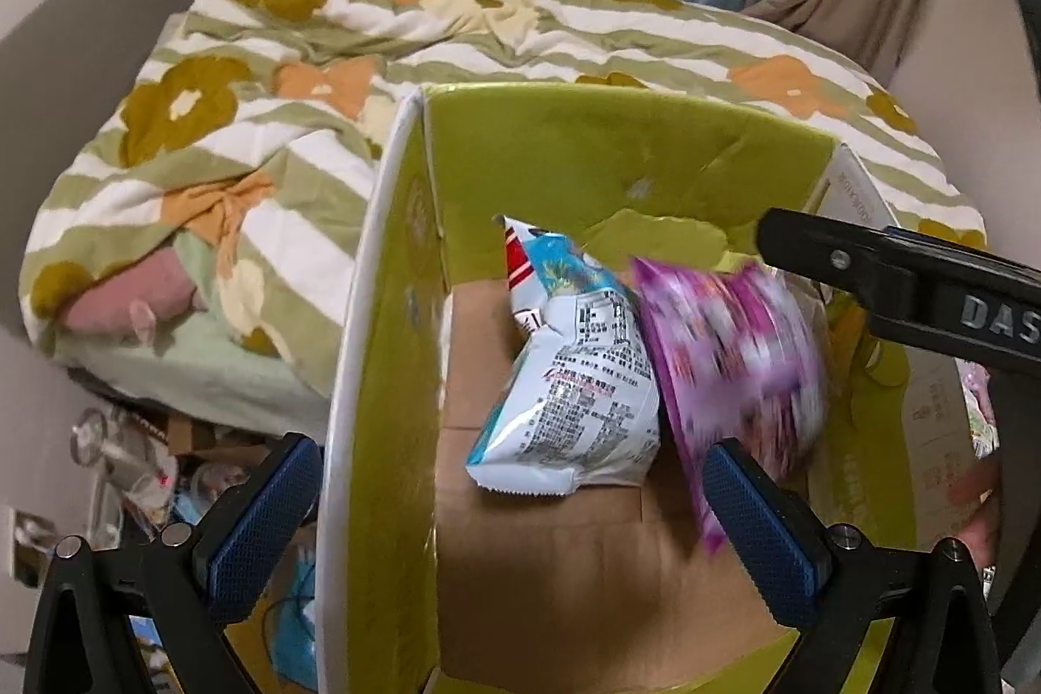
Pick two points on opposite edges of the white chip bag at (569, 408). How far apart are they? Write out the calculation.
Actual size ≈ 10.1 cm
Endpoints: (556, 494), (592, 259)
Size in pixels = √((592 - 556)² + (494 - 259)²) = 238 px
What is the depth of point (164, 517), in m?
0.708
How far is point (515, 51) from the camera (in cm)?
74.2
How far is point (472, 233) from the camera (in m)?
0.254
